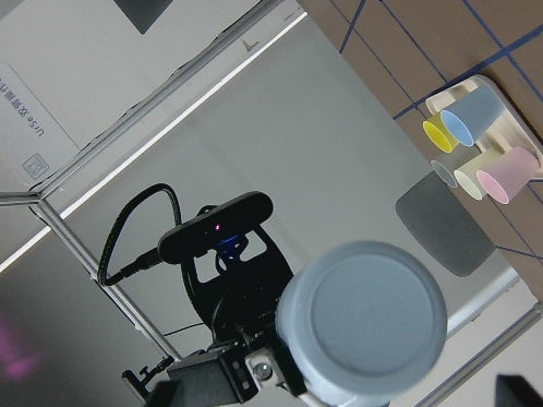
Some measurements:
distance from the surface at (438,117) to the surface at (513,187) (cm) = 18
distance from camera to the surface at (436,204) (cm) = 197
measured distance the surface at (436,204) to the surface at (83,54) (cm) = 184
